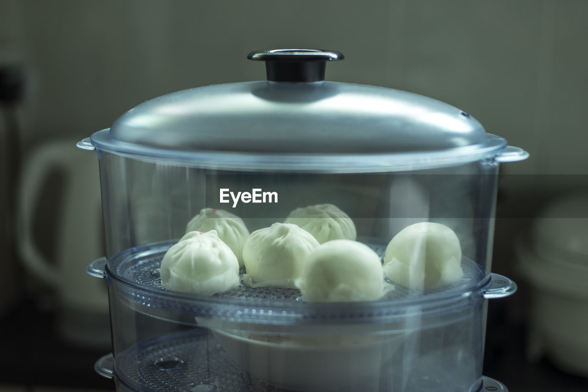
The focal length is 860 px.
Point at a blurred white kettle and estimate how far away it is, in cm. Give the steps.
Pixel: (68, 240)
Endpoints: (52, 142), (86, 344)
Apparent span = √((86 − 52)² + (344 − 142)²) = 205 px
Actual span ≈ 20.6 cm
Depth = focal length × actual span ÷ apparent span = 860 × 20.6 ÷ 205 = 86.4 cm
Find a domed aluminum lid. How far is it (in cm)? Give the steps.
Pixel: (302, 123)
Endpoints: (93, 134), (520, 152)
Apparent span = √((520 − 93)² + (152 − 134)²) = 427 px
Actual span ≈ 23.6 cm
Depth = focal length × actual span ÷ apparent span = 860 × 23.6 ÷ 427 = 47.5 cm
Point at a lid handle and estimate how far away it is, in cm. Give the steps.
Pixel: (295, 63)
Endpoints: (247, 57), (341, 59)
Apparent span = √((341 − 247)² + (59 − 57)²) = 94 px
Actual span ≈ 5.6 cm
Depth = focal length × actual span ÷ apparent span = 860 × 5.6 ÷ 94 = 51.2 cm
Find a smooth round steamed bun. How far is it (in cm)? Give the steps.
Pixel: (342, 272)
Endpoints: (296, 281), (381, 270)
Apparent span = √((381 − 296)² + (281 − 270)²) = 86 px
Actual span ≈ 4.8 cm
Depth = focal length × actual span ÷ apparent span = 860 × 4.8 ÷ 86 = 48.0 cm
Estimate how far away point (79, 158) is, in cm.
84.0
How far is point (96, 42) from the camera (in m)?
0.872
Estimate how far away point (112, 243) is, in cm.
54.9
